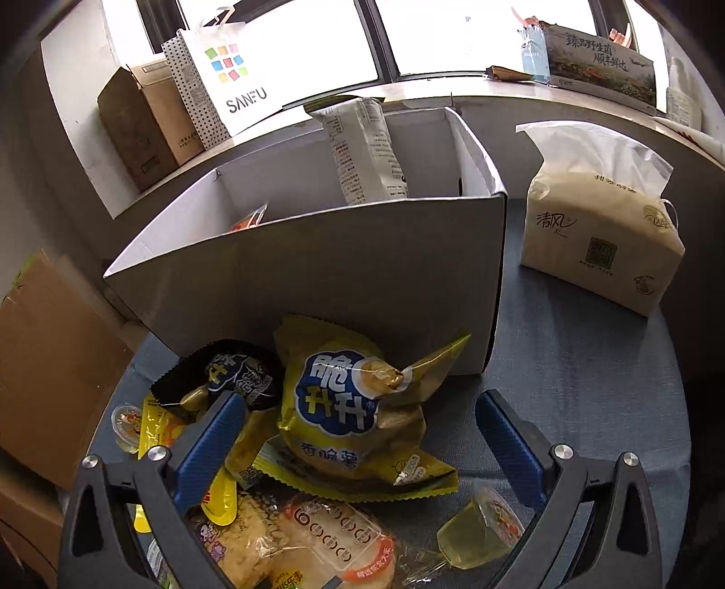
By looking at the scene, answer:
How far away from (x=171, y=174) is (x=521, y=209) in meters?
0.744

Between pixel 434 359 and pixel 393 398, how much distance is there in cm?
2.1

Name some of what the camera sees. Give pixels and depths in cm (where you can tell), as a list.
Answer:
- tissue pack [598, 218]
- jelly cup [476, 530]: 8.8 cm
- clear bread pack [317, 535]
- tall white packet [367, 150]: 19.7 cm
- yellow chips bag [345, 408]: 9.8 cm
- black bag [236, 372]: 13.7 cm

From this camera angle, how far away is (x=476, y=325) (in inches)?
4.92

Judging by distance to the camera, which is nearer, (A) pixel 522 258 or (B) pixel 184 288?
(B) pixel 184 288

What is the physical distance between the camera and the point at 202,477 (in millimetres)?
68

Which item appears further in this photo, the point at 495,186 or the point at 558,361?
the point at 558,361

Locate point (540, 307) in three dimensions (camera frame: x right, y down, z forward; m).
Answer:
(0.138, -0.005, 0.177)

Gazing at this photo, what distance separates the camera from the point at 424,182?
0.259 metres

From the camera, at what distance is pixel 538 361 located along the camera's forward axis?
0.152 metres

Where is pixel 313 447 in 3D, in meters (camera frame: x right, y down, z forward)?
(-0.018, 0.055, 0.104)

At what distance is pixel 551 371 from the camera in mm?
145

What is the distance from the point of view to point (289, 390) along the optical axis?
0.371ft

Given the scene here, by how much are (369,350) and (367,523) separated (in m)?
0.088

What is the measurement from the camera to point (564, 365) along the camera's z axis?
144 mm

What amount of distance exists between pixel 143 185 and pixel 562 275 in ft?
3.276

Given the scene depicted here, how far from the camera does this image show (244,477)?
0.131 m
